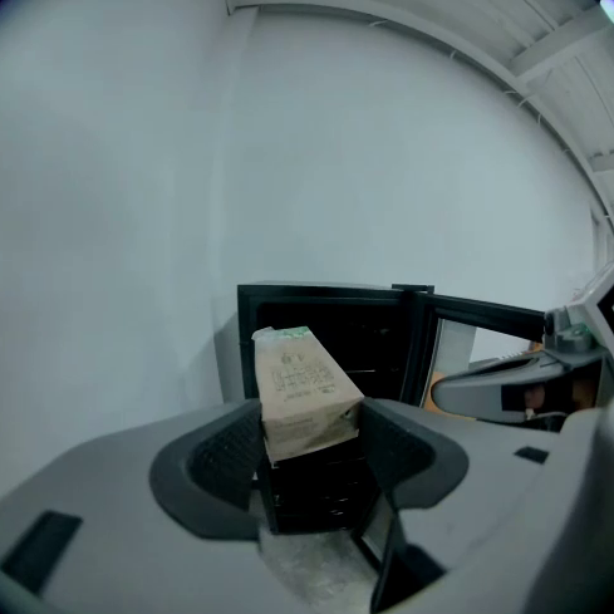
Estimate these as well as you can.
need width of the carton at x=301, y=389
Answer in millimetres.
around 52 millimetres

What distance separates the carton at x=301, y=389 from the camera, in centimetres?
around 9.8 centimetres

